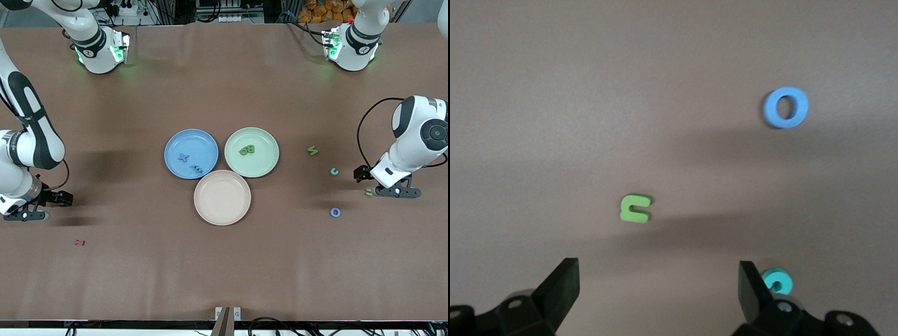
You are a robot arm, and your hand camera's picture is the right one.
Prompt: Please say whether the small green letter at (627, 207) lies to the right of the robot's hand. True or false?
Response: false

Prompt: distance from camera to the teal letter at (777, 281)? Answer in centimetres.
Response: 23.9 centimetres from the camera.

Prompt: After a 3.9 centimetres push forward along its pointing axis, is the end effector still shy of the small green letter at (627, 207)? True or false?
Response: true

Prompt: Do we move right or left to line up with the teal letter at (777, 281)?
Response: For the teal letter at (777, 281), it's right.

